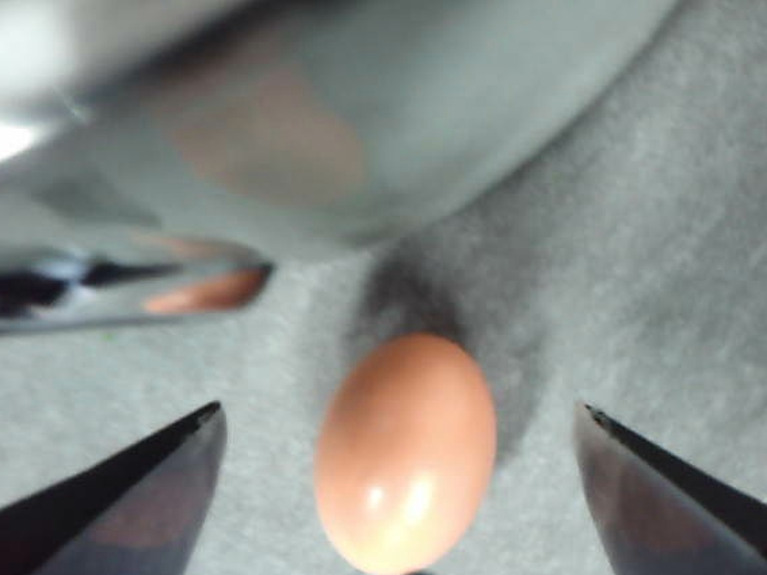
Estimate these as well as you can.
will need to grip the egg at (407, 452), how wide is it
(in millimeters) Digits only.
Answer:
42
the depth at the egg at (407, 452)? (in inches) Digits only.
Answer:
5.3
